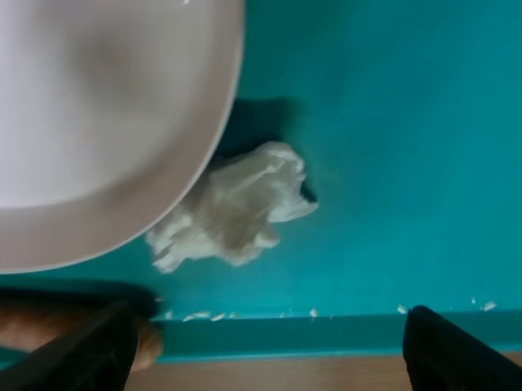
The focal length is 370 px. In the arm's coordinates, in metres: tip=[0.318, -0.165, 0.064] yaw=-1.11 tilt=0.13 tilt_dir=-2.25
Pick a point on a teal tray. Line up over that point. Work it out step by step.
Teal tray: at (441, 93)
Where the gripper would land: (265, 255)
Error right in the picture ≈ 0.062 m
Error up in the picture ≈ 0.042 m
Picture right, in the arm's axes = (cos(yaw), sin(yaw)) = (cos(-1.11), sin(-1.11)) = (0.445, -0.896)
Picture up, in the arm's axes = (-sin(yaw), cos(yaw)) = (0.896, 0.445)
Move = error right × picture right + error up × picture up = 0.062 × (0.445, -0.896) + 0.042 × (0.896, 0.445) = (0.065, -0.037) m
Target = tip + move = (0.318, -0.165) + (0.065, -0.037) = (0.383, -0.202) m
Length of the move = √(0.065² + (-0.037)²) = 0.075 m
Lined up already (within 0.02 m)? 0.075 ≥ 0.02, so no
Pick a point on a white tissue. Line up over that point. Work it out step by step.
White tissue: at (244, 196)
Where the gripper would land: (265, 255)
Error right in the picture ≈ -0.006 m
Error up in the picture ≈ 0.017 m
Picture right, in the arm's axes = (cos(yaw), sin(yaw)) = (cos(-1.11), sin(-1.11)) = (0.445, -0.896)
Picture up, in the arm's axes = (-sin(yaw), cos(yaw)) = (0.896, 0.445)
Move = error right × picture right + error up × picture up = -0.006 × (0.445, -0.896) + 0.017 × (0.896, 0.445) = (0.013, 0.013) m
Target = tip + move = (0.318, -0.165) + (0.013, 0.013) = (0.331, -0.152) m
Length of the move = √(0.013² + 0.013²) = 0.018 m
Lined up already (within 0.02 m)? 0.018 < 0.02, so yes
